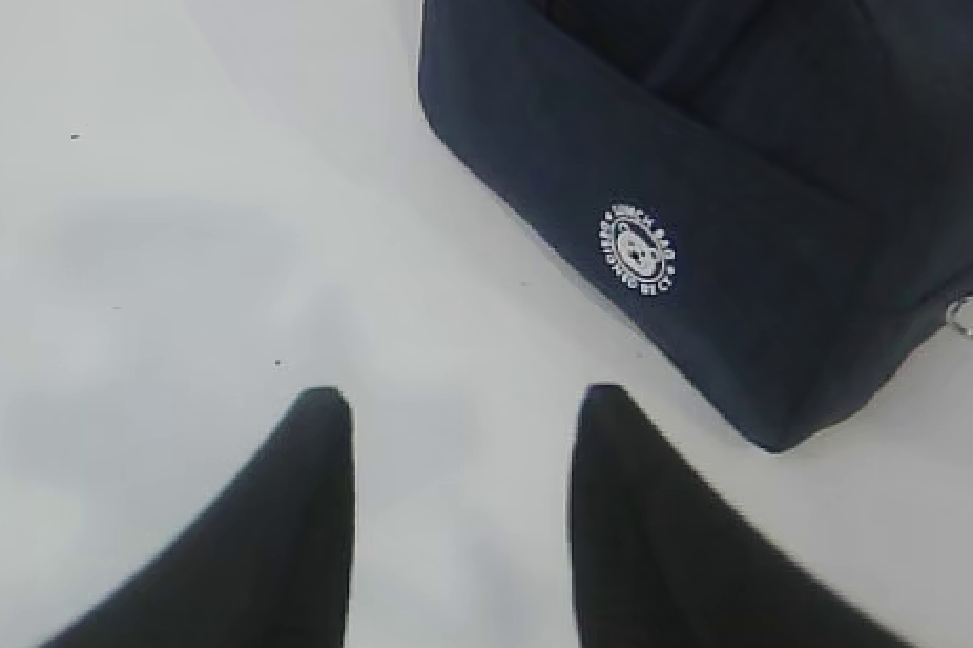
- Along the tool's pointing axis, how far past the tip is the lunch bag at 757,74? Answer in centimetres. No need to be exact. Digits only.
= 19
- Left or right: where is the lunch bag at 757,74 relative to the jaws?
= right
